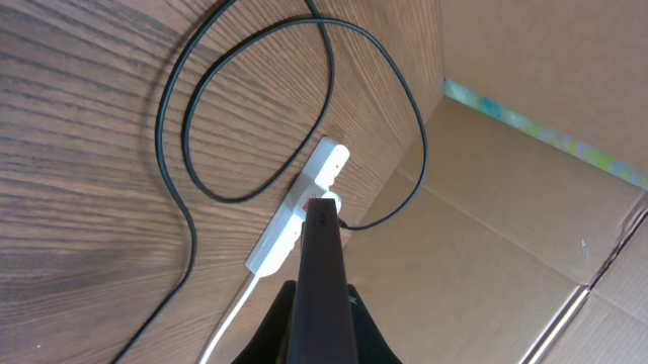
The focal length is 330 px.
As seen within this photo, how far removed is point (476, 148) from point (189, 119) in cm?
64.8

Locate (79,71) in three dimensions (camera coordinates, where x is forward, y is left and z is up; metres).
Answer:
(0.172, 0.130, 0.059)

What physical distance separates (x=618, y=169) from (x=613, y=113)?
188 mm

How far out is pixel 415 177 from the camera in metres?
0.762

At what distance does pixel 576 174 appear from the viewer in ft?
2.121

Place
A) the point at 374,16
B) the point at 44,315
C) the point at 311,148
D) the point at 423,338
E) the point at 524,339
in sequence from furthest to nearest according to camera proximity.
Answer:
the point at 423,338 → the point at 524,339 → the point at 311,148 → the point at 374,16 → the point at 44,315

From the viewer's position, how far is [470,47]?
1.779 ft

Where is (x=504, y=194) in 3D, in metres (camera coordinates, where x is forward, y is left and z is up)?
(0.688, -0.378, -0.025)

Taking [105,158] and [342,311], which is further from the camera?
[105,158]

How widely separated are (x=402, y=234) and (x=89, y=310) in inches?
24.04

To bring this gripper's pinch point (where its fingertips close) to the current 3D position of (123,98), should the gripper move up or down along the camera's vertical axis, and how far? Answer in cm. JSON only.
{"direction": "up", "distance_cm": 8.5}

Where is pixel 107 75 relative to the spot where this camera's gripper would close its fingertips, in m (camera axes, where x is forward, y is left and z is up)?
(0.089, 0.122, 0.094)

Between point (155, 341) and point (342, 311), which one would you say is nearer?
point (342, 311)

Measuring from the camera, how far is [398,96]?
21.77 inches

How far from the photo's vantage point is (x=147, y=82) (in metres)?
0.204

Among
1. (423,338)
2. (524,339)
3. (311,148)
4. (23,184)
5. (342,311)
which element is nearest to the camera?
(342,311)

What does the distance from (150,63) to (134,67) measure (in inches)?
0.40

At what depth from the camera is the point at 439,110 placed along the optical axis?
76.4 cm

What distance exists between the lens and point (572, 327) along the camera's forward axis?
0.613m

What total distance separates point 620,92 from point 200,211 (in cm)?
54.3

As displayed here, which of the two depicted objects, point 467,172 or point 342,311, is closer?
point 342,311

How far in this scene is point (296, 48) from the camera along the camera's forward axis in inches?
11.59

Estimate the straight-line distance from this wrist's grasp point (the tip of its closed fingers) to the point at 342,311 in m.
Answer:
0.024

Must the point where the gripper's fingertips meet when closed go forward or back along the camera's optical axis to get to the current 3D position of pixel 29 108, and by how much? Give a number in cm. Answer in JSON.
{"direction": "forward", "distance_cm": 6.9}

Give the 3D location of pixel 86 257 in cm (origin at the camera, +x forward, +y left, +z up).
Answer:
(23.8, 17.4, -5.5)

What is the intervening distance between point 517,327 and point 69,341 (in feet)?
2.359

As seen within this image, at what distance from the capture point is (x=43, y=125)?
17.3 cm
